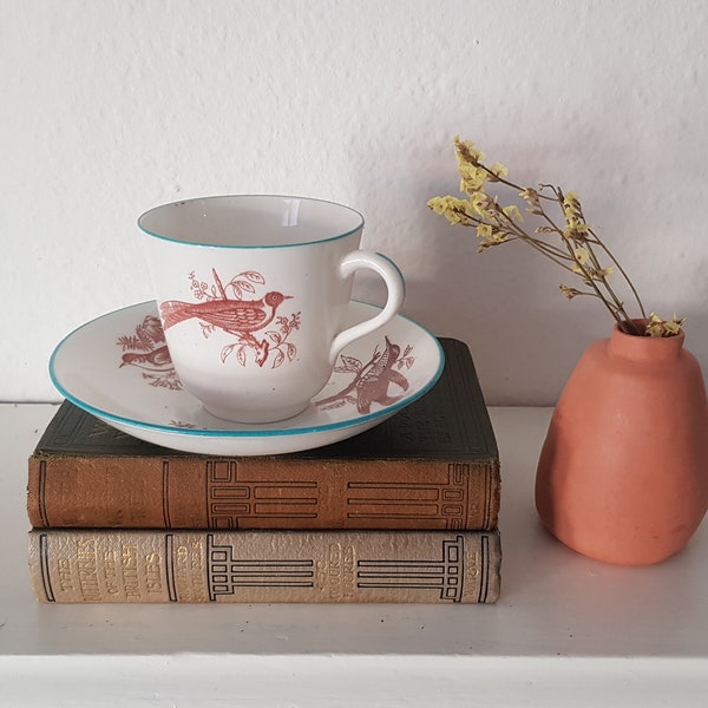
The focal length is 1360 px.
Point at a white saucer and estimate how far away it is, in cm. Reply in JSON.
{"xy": [177, 419], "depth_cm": 49.4}
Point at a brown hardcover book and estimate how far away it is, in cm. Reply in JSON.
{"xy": [282, 487], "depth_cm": 47.2}
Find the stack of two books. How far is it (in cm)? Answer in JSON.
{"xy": [275, 512], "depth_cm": 47.4}
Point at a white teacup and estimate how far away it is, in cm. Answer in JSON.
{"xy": [259, 296], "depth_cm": 46.5}
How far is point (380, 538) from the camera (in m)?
0.474
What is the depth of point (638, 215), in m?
0.595
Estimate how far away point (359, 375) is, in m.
0.528
